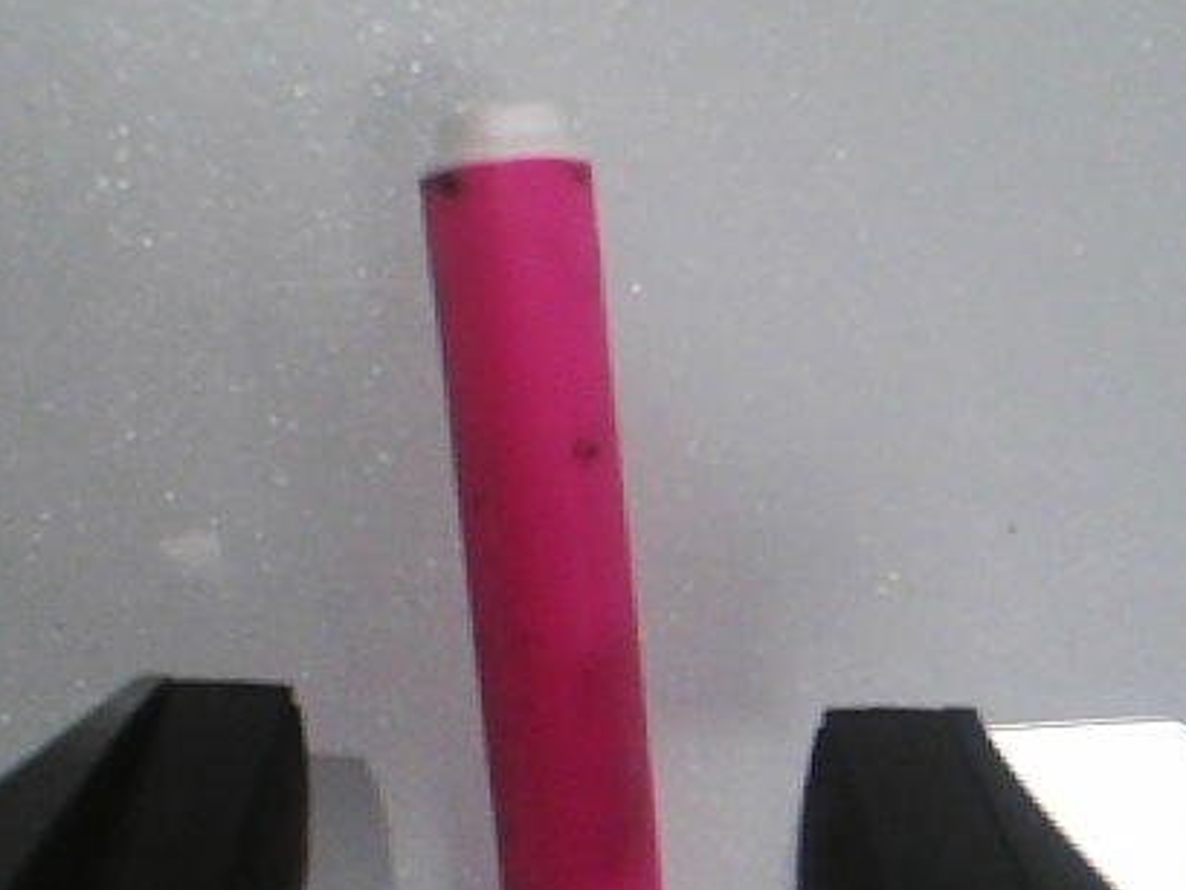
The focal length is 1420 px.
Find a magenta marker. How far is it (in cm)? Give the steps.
Pixel: (508, 207)
Edge pixels: (482, 678), (638, 661)
Apparent size = √((638 − 482)² + (678 − 661)²) = 157 px
Physical size ≈ 1.4 cm
Depth = focal length × physical size / apparent size = 1420 × 1.4 / 157 = 12.7 cm
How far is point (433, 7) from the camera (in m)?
0.136
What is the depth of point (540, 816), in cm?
12.9
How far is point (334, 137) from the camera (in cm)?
13.6
